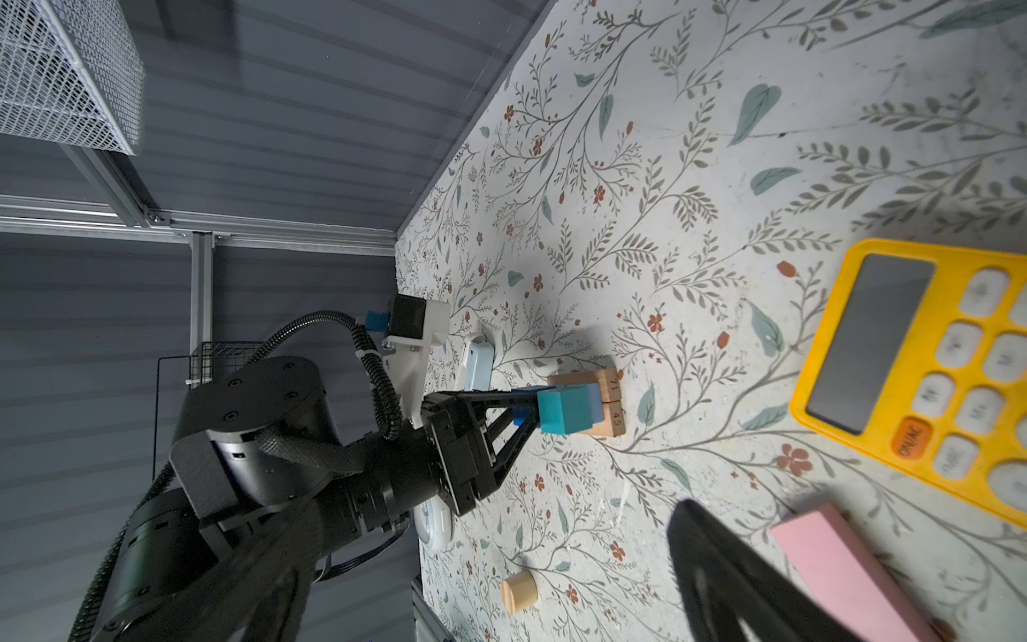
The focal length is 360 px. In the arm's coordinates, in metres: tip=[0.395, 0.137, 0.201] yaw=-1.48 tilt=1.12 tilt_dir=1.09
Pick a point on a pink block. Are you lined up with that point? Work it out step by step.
Pink block: pixel (847, 578)
Spot straight below the gripper: (798, 421)
Error right in the image: about 0.020 m
Error up in the image: about -0.060 m
Image right, in the arm's axes = (cos(yaw), sin(yaw)) = (cos(-1.48), sin(-1.48)) = (0.091, -0.996)
Image up, in the arm's axes = (-sin(yaw), cos(yaw)) = (0.996, 0.091)
Move = error right * image right + error up * image up = 0.020 * (0.091, -0.996) + (-0.060) * (0.996, 0.091) = (-0.058, -0.025) m
Goal = tip + move = (0.395, 0.137) + (-0.058, -0.025) = (0.337, 0.112) m
Length of the move = sqrt((-0.058)^2 + (-0.025)^2) = 0.063 m
Lined up (within 0.02 m)? 0.063 >= 0.02, so no
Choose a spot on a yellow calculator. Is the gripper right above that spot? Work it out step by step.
Yellow calculator: pixel (911, 389)
Spot straight below the gripper: (798, 421)
Error right in the image: about 0.043 m
Error up in the image: about 0.023 m
Image right, in the arm's axes = (cos(yaw), sin(yaw)) = (cos(-1.48), sin(-1.48)) = (0.091, -0.996)
Image up, in the arm's axes = (-sin(yaw), cos(yaw)) = (0.996, 0.091)
Move = error right * image right + error up * image up = 0.043 * (0.091, -0.996) + 0.023 * (0.996, 0.091) = (0.027, -0.041) m
Goal = tip + move = (0.395, 0.137) + (0.027, -0.041) = (0.422, 0.096) m
Length of the move = sqrt(0.027^2 + (-0.041)^2) = 0.049 m
Lined up (within 0.02 m)? 0.049 >= 0.02, so no
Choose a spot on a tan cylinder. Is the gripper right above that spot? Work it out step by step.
Tan cylinder: pixel (519, 589)
Spot straight below the gripper: (798, 421)
Error right in the image: about -0.249 m
Error up in the image: about -0.217 m
Image right, in the arm's axes = (cos(yaw), sin(yaw)) = (cos(-1.48), sin(-1.48)) = (0.091, -0.996)
Image up, in the arm's axes = (-sin(yaw), cos(yaw)) = (0.996, 0.091)
Move = error right * image right + error up * image up = -0.249 * (0.091, -0.996) + (-0.217) * (0.996, 0.091) = (-0.239, 0.228) m
Goal = tip + move = (0.395, 0.137) + (-0.239, 0.228) = (0.156, 0.365) m
Length of the move = sqrt((-0.239)^2 + 0.228^2) = 0.330 m
Lined up (within 0.02 m)? 0.330 >= 0.02, so no
